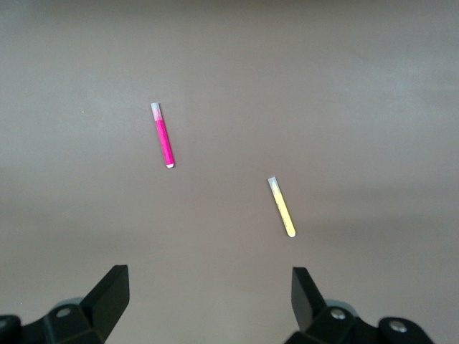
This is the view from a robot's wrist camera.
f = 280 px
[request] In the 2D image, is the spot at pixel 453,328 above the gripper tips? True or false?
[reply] False
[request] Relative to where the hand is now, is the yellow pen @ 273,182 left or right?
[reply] Right
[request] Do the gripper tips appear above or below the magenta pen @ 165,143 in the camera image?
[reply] Below
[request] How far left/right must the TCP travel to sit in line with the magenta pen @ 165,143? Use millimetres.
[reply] 119 mm to the left
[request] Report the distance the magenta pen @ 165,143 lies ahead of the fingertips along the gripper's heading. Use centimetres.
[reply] 41.0 cm
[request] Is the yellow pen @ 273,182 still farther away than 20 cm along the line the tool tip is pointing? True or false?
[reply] True
